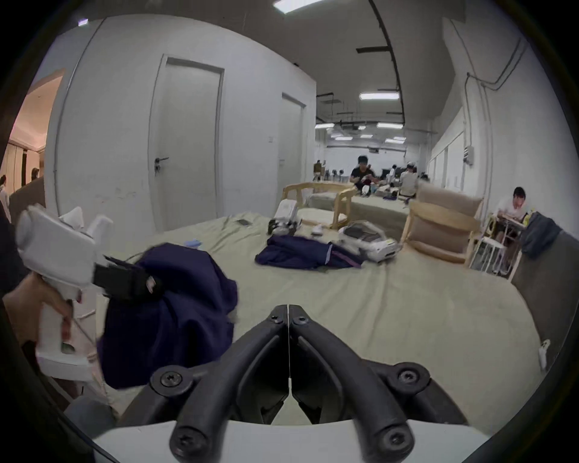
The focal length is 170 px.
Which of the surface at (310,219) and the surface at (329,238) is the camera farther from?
The surface at (310,219)
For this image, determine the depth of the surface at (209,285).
28.5 cm
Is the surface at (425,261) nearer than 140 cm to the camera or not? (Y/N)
Y
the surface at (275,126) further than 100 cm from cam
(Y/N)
Y
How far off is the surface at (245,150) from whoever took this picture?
228.8 cm
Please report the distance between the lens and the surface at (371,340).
29.0 cm
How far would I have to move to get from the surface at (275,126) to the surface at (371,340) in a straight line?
313.2 cm
